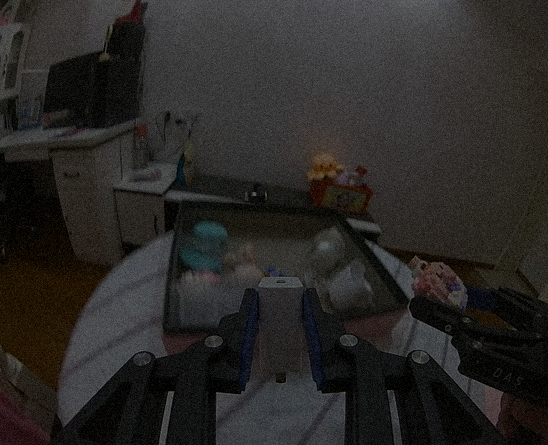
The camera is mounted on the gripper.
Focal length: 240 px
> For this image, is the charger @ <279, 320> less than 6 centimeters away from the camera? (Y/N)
N
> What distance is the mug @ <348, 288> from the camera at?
Somewhere near 26.6 centimeters.
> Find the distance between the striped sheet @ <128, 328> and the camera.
The camera is 20.0 centimeters from the striped sheet @ <128, 328>.
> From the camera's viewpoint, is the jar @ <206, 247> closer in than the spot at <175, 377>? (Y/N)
N
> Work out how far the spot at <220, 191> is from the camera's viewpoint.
It's roughly 123.8 centimeters from the lens.
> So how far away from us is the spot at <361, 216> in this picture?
Roughly 132.8 centimeters from the viewpoint.
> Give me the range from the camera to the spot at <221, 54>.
It's 105.5 centimeters away.
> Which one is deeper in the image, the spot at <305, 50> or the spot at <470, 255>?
My answer is the spot at <470, 255>.
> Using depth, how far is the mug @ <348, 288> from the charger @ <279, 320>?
About 18.0 centimeters.
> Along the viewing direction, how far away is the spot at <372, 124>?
Approximately 129.0 centimeters.
